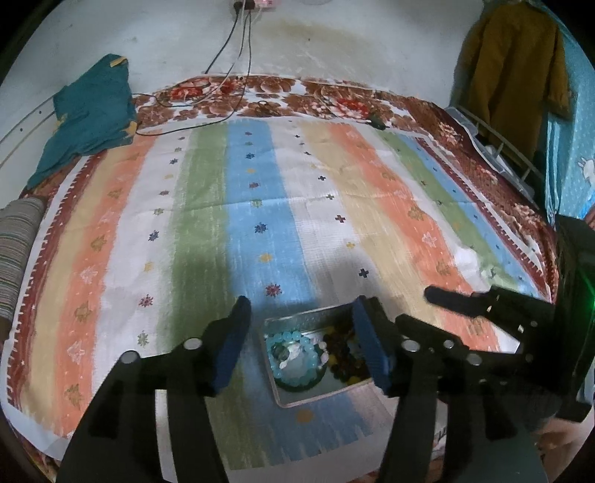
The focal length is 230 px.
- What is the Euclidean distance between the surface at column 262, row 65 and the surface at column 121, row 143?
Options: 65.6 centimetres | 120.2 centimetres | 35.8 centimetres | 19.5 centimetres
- 65.6 centimetres
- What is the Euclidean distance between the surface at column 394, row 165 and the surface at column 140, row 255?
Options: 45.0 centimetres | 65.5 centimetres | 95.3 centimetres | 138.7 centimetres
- 65.5 centimetres
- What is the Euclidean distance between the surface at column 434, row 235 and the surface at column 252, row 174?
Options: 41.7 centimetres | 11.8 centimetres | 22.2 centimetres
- 41.7 centimetres
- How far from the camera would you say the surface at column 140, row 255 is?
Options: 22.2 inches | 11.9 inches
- 11.9 inches
